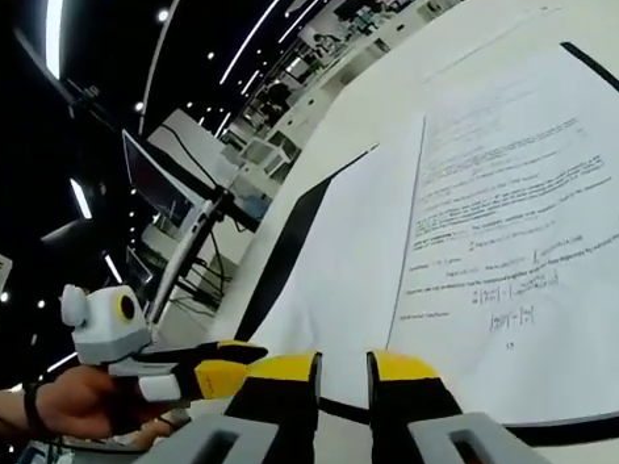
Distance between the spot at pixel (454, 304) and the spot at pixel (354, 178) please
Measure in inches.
9.8 inches.

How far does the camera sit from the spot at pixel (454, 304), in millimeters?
126 millimeters.

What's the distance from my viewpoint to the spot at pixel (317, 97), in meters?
2.428 meters.

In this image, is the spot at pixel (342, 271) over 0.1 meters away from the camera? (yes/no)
Yes.

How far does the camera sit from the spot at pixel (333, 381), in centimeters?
16.5 centimeters.

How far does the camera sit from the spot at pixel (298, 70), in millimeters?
5183 millimeters.

